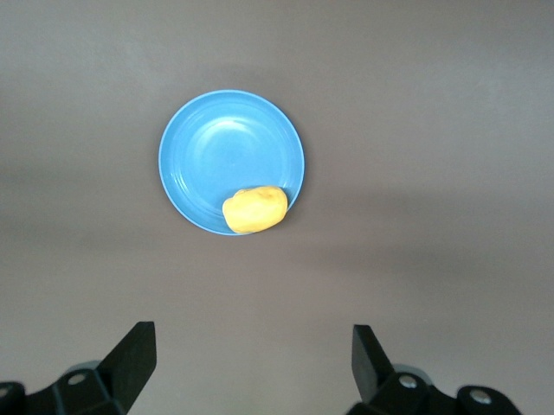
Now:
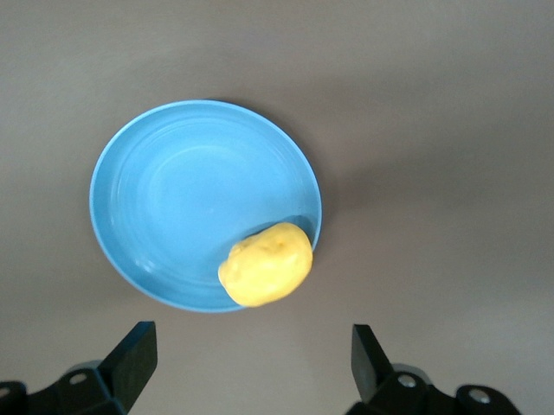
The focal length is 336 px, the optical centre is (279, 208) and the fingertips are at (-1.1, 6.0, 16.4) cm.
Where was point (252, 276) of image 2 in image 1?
[246, 208]
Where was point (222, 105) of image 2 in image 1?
[259, 98]
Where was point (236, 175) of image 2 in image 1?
[255, 145]
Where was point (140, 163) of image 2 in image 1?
[196, 125]
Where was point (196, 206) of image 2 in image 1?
[224, 159]
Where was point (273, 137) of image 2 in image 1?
[285, 129]
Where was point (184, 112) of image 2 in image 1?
[234, 98]
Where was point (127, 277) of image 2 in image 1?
[169, 194]
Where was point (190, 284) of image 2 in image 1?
[203, 212]
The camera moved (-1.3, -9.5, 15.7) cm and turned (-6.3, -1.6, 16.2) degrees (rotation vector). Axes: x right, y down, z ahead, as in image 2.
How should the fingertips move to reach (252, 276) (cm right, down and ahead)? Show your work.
In image 1: (246, 208)
Lens distortion: small
With the camera's turn undone = (246, 208) rotated by (6.3, 1.6, -16.2) degrees = (251, 179)
Parallax in y = 179 - 276 = -97 px
Pixels from centre = 179 - 208 = -29 px
Depth = (focal length · move down - pixels from centre · move ahead) / parallax = (336 · (-9.5) - (-29) · 15.7) / (-97) = (-3192 - (-455.3)) / (-97) = -2736.7 / (-97) = 28.2 cm
Right of the camera = (x - centre x) · depth / focal length = (252 - 279) · 28.2 / 336 = -2.3 cm
Down from the camera = (y - centre y) · depth / focal length = (276 - 208) · 28.2 / 336 = 5.7 cm
Offset = (right, down, depth) - fingertips = (-2.3, 5.7, 28.2) - (-1.1, 6.0, 16.4) = (-1.2, -0.3, 11.8) cm
Is that point where the fingertips would close? no
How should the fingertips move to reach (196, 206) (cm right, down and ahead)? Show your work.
In image 1: (224, 159)
Lens distortion: small
With the camera's turn undone = (224, 159) rotated by (6.3, 1.6, -16.2) degrees = (216, 138)
Parallax in y = 138 - 206 = -68 px
Pixels from centre = 138 - 208 = -70 px
Depth = (focal length · move down - pixels from centre · move ahead) / parallax = (336 · (-9.5) - (-70) · 15.7) / (-68) = (-3192 - (-1099)) / (-68) = -2093 / (-68) = 30.8 cm
Right of the camera = (x - centre x) · depth / focal length = (196 - 279) · 30.8 / 336 = -7.6 cm
Down from the camera = (y - centre y) · depth / focal length = (206 - 208) · 30.8 / 336 = -0.2 cm
Offset = (right, down, depth) - fingertips = (-7.6, -0.2, 30.8) - (-1.1, 6.0, 16.4) = (-6.5, -6.2, 14.4) cm
Is that point where the fingertips would close? no
